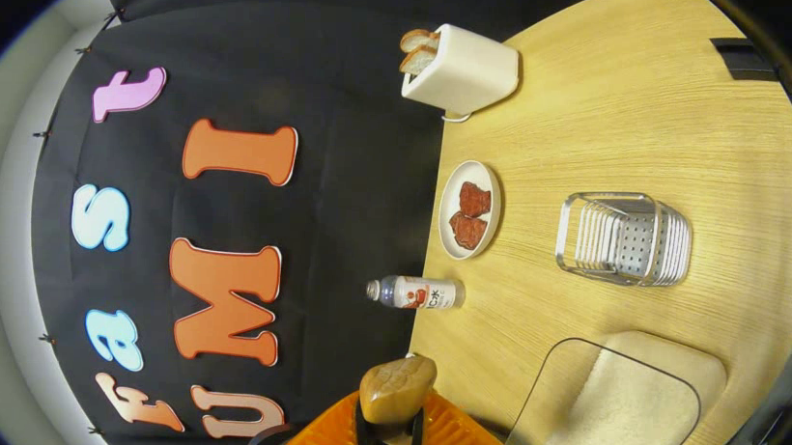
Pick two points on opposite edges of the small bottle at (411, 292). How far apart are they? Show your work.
True span ≈ 18.6 cm
Edge pixels: (366, 290), (462, 296)
Span in pixels = √((462 - 366)² + (296 - 290)²) = 96 px
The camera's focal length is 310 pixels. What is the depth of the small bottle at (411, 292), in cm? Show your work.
Depth = focal length · true span / span in pixels = 310 · 18.6 / 96 = 60.1 cm
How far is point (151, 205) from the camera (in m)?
0.619
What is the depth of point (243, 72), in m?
0.609
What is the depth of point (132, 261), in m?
0.627
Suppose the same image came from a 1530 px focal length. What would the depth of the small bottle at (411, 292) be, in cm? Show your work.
Depth = focal length · true span / span in pixels = 1530 · 18.6 / 96 = 296.4 cm
